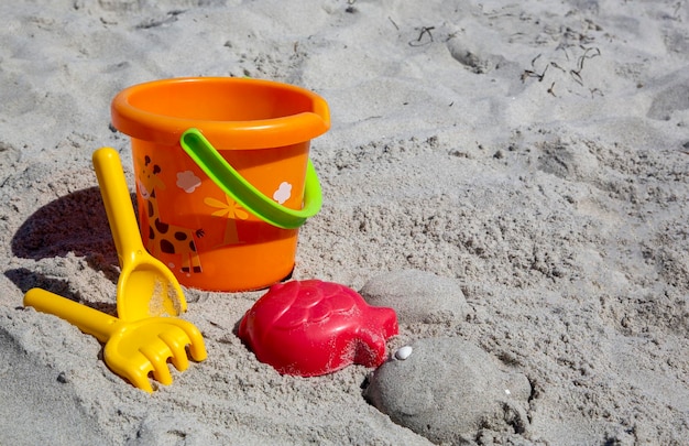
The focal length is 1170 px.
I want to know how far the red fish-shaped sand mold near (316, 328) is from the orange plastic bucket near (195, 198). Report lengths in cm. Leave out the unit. 16.4
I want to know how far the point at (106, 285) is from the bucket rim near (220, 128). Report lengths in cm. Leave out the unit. 17.6
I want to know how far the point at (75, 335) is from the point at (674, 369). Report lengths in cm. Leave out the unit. 46.5
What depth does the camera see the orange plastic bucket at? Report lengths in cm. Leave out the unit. 97.5
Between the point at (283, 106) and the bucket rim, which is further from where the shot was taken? point at (283, 106)
